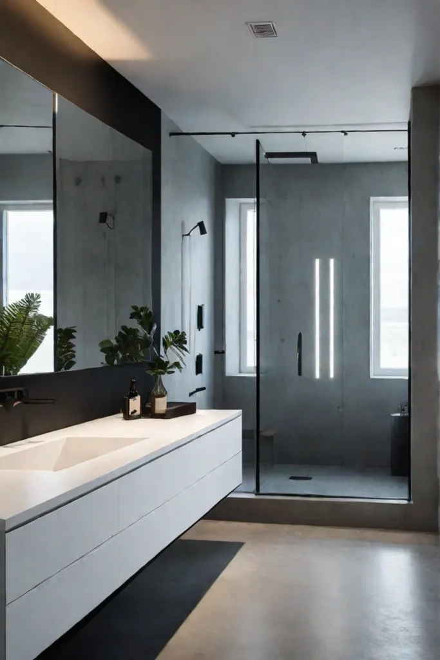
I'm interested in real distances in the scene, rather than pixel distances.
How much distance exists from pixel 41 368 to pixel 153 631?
3.79ft

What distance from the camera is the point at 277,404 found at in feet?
17.4

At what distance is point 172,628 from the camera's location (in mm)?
3115

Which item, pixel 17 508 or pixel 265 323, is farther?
pixel 265 323

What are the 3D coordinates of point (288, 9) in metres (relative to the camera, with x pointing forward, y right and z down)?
(3.25, 0.29, -1.35)

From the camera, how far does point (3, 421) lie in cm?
290

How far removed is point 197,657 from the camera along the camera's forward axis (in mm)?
2824

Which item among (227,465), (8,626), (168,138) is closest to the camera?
(8,626)

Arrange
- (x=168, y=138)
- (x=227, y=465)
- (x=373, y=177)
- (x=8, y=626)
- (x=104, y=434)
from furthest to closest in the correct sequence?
(x=373, y=177) > (x=168, y=138) > (x=227, y=465) > (x=104, y=434) > (x=8, y=626)

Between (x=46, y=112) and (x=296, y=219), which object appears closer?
(x=46, y=112)

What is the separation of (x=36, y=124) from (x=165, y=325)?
2039 mm

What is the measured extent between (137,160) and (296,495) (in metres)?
2.30

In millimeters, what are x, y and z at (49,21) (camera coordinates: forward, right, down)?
(3318, -737, -1331)

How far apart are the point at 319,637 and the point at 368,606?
0.43 meters

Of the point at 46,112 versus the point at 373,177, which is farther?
the point at 373,177

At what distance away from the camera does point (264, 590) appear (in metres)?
3.56

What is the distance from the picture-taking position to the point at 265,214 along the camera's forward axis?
5.34 meters

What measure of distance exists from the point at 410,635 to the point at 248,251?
3879 millimetres

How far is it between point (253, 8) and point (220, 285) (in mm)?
3442

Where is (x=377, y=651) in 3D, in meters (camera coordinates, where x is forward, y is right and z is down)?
(2.88, 0.59, 1.21)

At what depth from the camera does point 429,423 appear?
458 centimetres

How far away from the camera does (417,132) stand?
460 centimetres

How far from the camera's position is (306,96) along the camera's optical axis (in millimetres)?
4555
